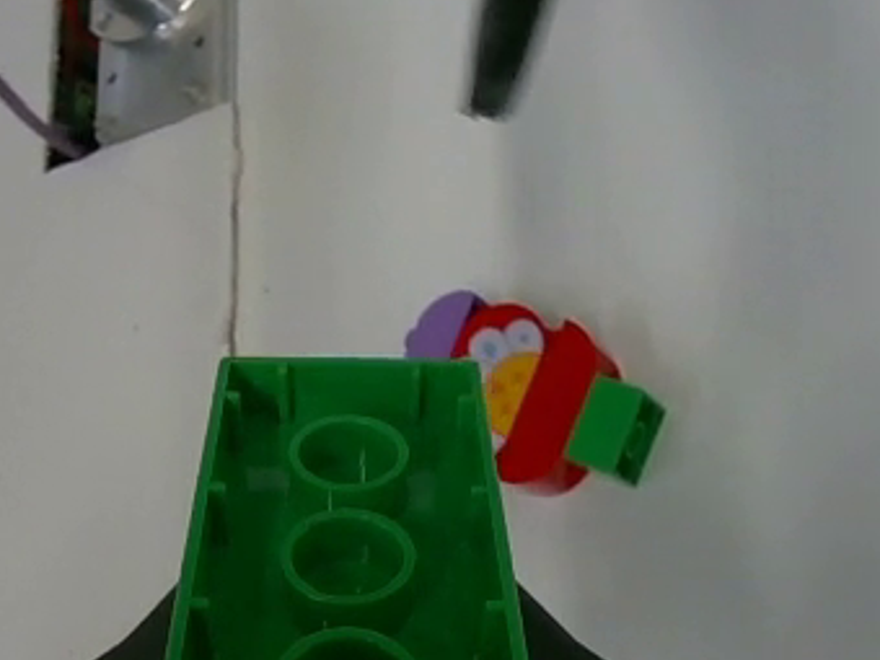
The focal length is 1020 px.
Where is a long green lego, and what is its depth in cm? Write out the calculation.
Location: (353, 622)
Opposite edges: (172, 628), (521, 628)
Size in the image = 521 - 172 = 349 px
Real size ~ 3.2 cm
Distance from the camera = focal length * real size / size in the image = 1020 * 3.2 / 349 = 9.4 cm
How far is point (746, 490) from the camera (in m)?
0.355
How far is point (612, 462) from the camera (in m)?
0.349
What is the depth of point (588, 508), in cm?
38.2
